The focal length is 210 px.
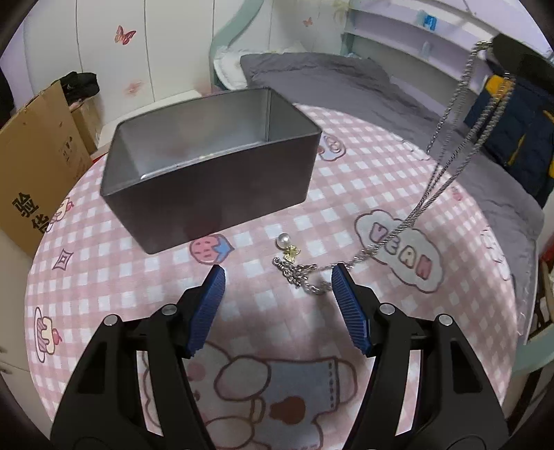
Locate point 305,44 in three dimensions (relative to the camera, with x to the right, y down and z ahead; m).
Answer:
(0.207, -1.259, 1.226)

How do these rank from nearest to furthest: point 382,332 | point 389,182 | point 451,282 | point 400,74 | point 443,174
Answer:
point 382,332 < point 451,282 < point 389,182 < point 443,174 < point 400,74

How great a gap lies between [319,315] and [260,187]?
92 millimetres

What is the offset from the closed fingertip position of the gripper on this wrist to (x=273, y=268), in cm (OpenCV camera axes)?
(-0.3, 0.2, 1.1)

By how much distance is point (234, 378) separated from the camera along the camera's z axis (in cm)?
9.4

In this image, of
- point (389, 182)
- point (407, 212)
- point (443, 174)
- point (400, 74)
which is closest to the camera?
point (407, 212)

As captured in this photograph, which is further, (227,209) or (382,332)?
(227,209)

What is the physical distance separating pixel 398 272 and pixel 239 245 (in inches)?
4.86

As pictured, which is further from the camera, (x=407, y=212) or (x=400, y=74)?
(x=400, y=74)

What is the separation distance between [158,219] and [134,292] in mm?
58

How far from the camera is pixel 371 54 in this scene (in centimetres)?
127.8

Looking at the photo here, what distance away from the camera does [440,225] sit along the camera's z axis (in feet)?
0.574

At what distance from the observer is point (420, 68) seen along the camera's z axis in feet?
3.231

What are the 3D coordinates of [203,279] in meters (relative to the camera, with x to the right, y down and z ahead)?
(-0.050, 0.044, 0.131)

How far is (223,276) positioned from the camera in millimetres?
115

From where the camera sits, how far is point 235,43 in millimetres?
992

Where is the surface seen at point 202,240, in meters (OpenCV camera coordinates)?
(-0.056, 0.020, 0.150)

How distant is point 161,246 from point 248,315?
7.9cm

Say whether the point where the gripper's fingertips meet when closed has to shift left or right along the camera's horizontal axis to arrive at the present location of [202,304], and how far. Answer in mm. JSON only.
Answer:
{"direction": "left", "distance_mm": 32}

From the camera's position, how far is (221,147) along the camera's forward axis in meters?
0.208

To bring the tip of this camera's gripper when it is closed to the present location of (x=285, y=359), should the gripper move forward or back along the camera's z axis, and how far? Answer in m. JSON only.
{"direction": "back", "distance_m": 0.026}

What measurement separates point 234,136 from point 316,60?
3.968ft

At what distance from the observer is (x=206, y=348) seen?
0.104 metres

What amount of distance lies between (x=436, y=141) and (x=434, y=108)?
682mm

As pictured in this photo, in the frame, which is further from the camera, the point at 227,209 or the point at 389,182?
the point at 389,182

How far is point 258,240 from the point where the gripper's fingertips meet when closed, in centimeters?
3.1

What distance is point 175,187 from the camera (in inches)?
4.20
